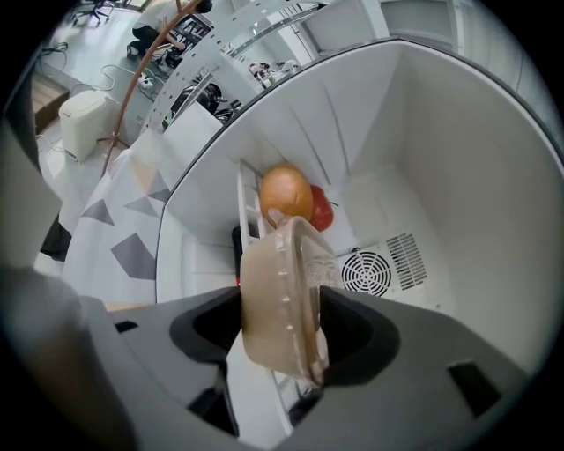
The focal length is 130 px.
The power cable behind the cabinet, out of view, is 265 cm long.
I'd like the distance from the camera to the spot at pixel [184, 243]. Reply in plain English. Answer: I'd estimate 22.1 cm.
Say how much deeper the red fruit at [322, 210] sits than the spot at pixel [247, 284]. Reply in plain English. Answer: Depth difference is 10.8 cm.
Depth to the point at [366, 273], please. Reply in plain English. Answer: About 18.3 cm.
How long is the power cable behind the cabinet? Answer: 265 cm
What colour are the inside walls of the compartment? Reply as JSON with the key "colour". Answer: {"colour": "white"}
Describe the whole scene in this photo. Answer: A gripper with black-tipped fingers holds a translucent, pale container over the inside of a white compartment with vents at the back. A round orange-brown item and a red one sit beyond the container. Outside the compartment there is a surface with a geometric pattern, and a cluttered room with a person in the background.
